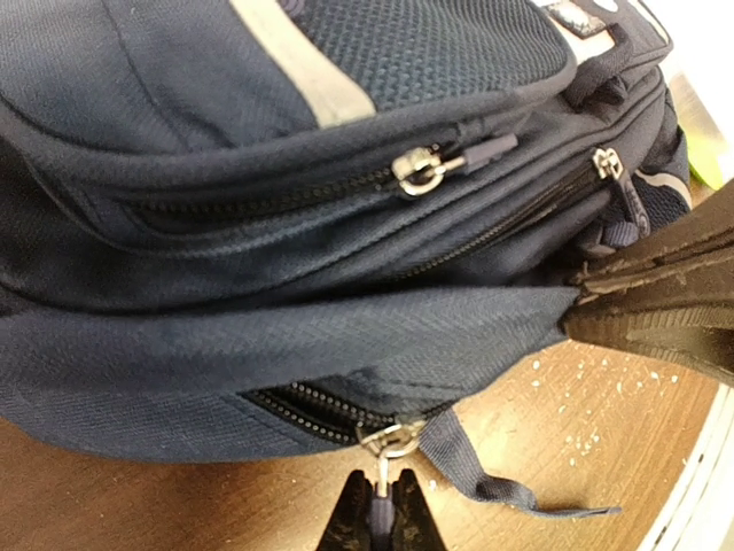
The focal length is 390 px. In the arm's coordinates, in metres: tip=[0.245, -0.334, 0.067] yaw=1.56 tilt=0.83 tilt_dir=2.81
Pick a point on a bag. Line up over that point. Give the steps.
Bag: at (294, 223)
Where the gripper would land: (334, 464)
Error right in the image: about -0.031 m
Error up in the image: about 0.053 m
Image right, in the arm's axes = (cos(yaw), sin(yaw)) = (cos(1.56), sin(1.56)) = (0.011, 1.000)
Image up, in the arm's axes = (-sin(yaw), cos(yaw)) = (-1.000, 0.011)
Move = error right * image right + error up * image up = -0.031 * (0.011, 1.000) + 0.053 * (-1.000, 0.011) = (-0.053, -0.030) m
Goal = tip + move = (0.245, -0.334) + (-0.053, -0.030) = (0.192, -0.364) m
Distance to move = sqrt((-0.053)^2 + (-0.030)^2) = 0.061 m
Already lined up (within 0.02 m)? 0.061 >= 0.02, so no
